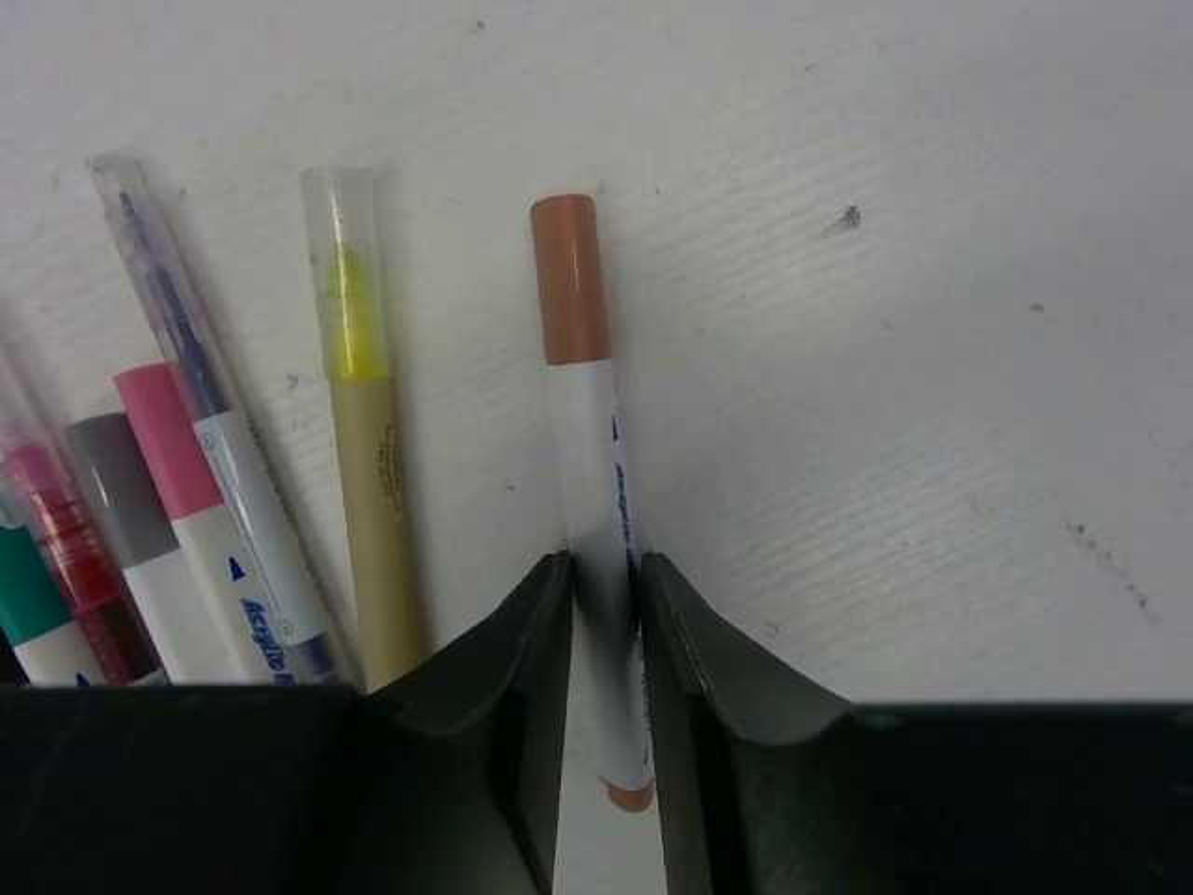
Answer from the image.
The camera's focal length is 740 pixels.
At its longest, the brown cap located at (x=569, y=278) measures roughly 1.1 inches.
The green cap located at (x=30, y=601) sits 5.9 inches from the camera.
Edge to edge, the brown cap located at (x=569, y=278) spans 0.4 inches.
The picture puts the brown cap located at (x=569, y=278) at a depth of 5.2 inches.
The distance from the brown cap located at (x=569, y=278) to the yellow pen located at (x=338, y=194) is 1.9 inches.
